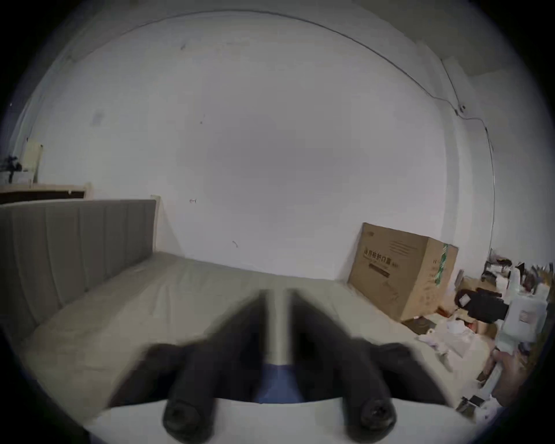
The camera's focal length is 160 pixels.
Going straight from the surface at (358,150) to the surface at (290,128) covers 54.5 cm.
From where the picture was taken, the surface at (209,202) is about 101.3 cm away.
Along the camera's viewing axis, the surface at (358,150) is 109.8 cm out.
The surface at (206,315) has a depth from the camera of 52.7 cm.
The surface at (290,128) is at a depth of 102.0 cm.
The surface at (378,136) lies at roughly 109.7 cm from the camera.
